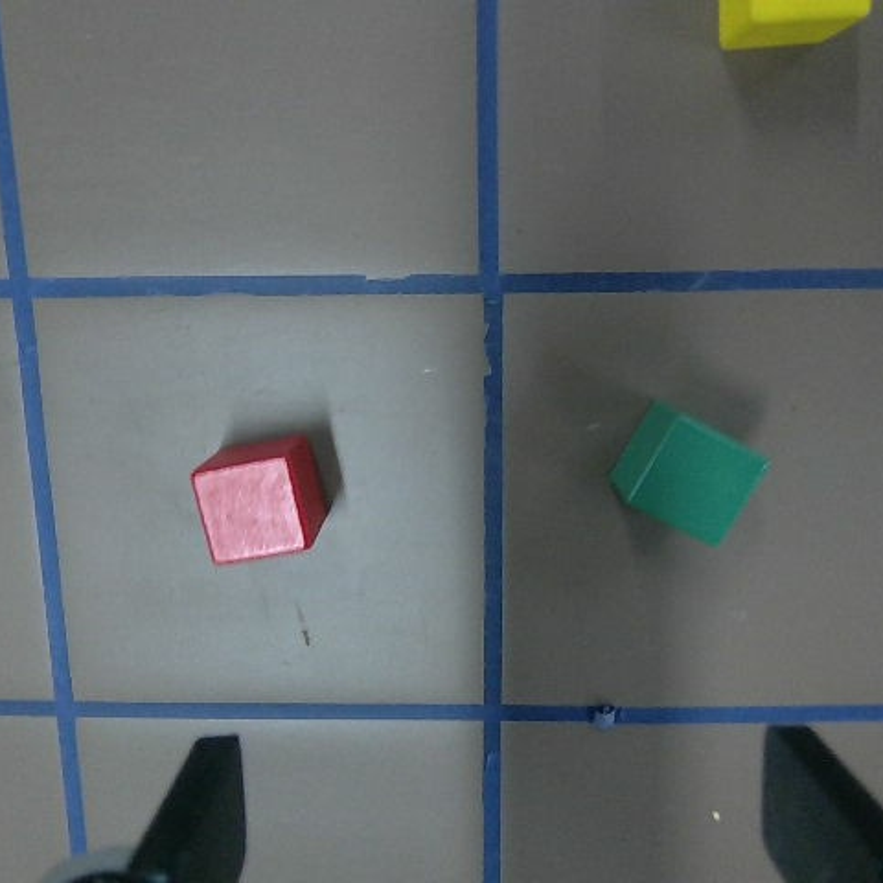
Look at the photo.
Prompt: Does the ray from the fingers go within 4.1 centimetres of the red block at x=260, y=492?
Response: no

Prompt: What movement along the gripper's own three axes takes its tips to the yellow cube at x=795, y=32? Answer in centimeters. A rough figure will do. Say it as you would aloud.
Response: right fifteen centimetres / up twenty-two centimetres / forward twenty-four centimetres

Prompt: Along the approach vector, what's the offset from the TCP to the red block at x=260, y=492? Answer in centimeters. A rough figure will do. Say it as you would aloud.
Response: twenty-four centimetres

